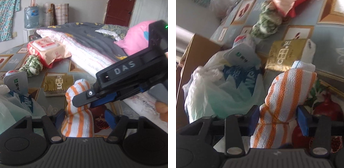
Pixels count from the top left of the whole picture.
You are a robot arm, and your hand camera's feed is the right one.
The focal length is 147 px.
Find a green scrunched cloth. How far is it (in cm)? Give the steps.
Location: (266, 23)
Edges: (258, 17), (279, 26)
Size in the image = √((279 - 258)² + (26 - 17)²) = 23 px
True size ≈ 4.7 cm
Distance = focal length × true size / size in the image = 147 × 4.7 / 23 = 30.0 cm
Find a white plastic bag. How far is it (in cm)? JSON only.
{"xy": [225, 92], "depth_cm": 25.0}
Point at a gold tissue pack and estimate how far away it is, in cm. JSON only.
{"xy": [287, 54], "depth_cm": 21.7}
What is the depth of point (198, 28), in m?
1.557
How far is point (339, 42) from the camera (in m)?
0.189
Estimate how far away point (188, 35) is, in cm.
147.2
